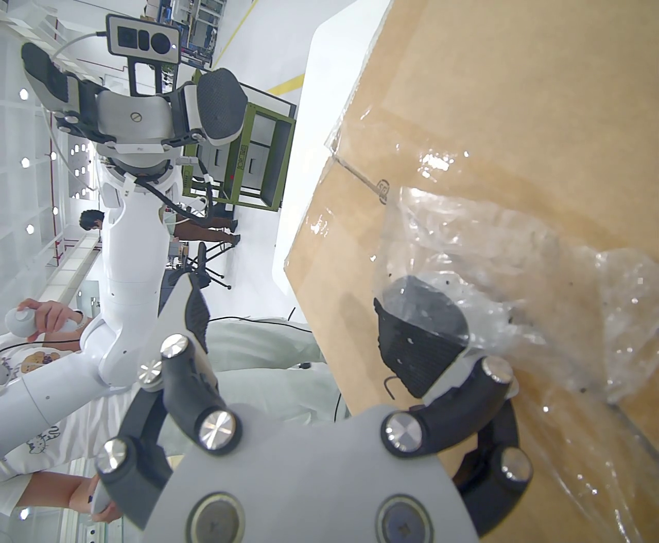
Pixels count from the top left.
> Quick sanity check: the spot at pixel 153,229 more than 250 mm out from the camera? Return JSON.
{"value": true}
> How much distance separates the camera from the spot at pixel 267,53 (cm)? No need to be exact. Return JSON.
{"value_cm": 233}
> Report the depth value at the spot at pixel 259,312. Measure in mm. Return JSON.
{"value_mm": 2418}
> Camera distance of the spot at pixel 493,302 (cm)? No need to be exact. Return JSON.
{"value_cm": 8}
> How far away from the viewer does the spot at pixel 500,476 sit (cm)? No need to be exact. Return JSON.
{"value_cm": 5}
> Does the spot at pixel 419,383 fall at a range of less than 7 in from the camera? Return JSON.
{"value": true}
